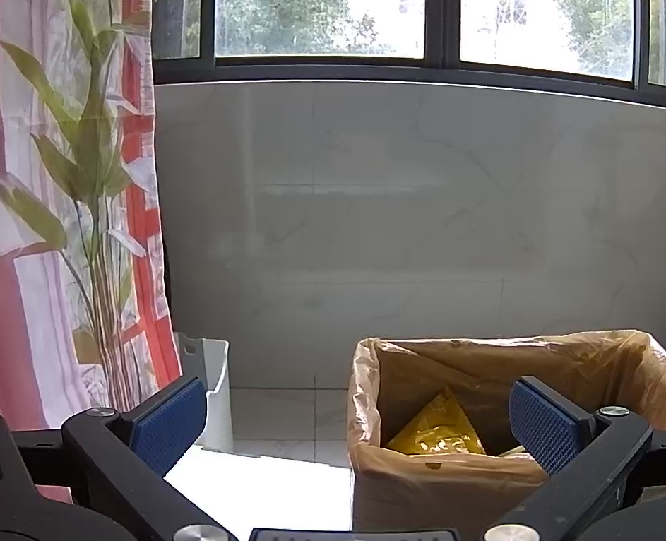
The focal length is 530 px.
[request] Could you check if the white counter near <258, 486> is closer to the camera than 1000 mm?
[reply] yes
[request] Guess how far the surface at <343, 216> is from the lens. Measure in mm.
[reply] 1550
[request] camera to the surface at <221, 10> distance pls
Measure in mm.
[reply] 1478
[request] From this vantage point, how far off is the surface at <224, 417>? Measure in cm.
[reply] 121.1
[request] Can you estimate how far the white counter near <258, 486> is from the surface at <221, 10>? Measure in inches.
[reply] 55.2
